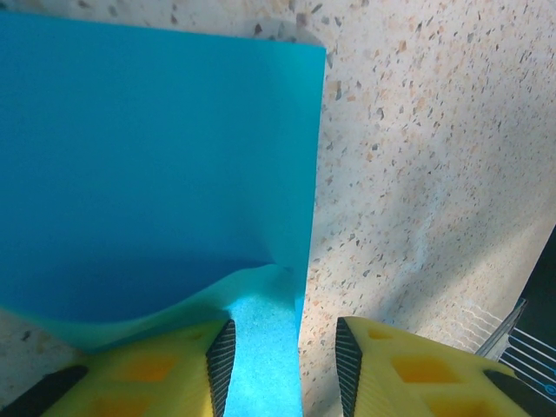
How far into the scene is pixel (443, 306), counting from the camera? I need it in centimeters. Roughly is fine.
24 centimeters

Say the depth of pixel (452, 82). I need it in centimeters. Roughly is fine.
12 centimeters

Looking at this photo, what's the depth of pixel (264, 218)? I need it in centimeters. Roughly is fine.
8 centimeters

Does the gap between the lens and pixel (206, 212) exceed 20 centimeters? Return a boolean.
false

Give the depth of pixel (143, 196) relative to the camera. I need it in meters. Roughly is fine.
0.06 meters

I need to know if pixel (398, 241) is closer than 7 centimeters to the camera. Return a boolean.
false

